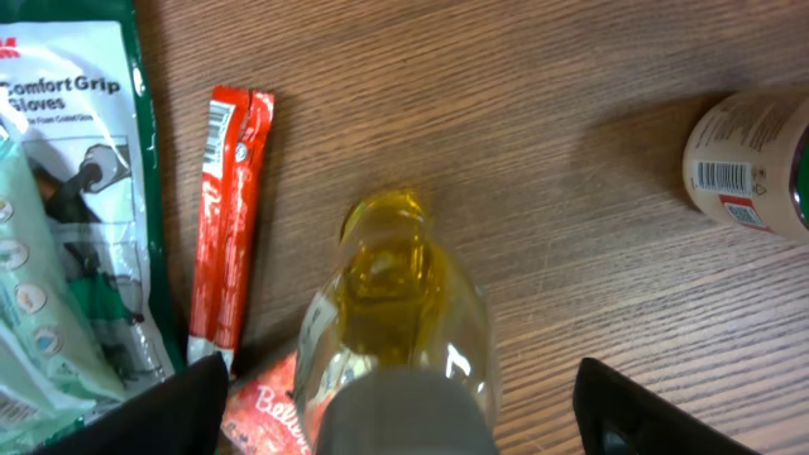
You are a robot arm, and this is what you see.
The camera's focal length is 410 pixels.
If someone accidentally deleted half the image and the black striped barcode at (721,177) survived, which half went, right or left?
Left.
A point one quarter of the way from the round labelled jar toward the packet at (240,115) lies on which side of the round labelled jar, left or right?
Left.
Explaining to a person looking back at the camera: is the black striped barcode on their left or right relative to the packet at (240,115)?
Left.
Suppose someone pokes the round labelled jar so it slides right in the picture; does it go away from the centre or toward the centre of the frame?
Away from the centre.
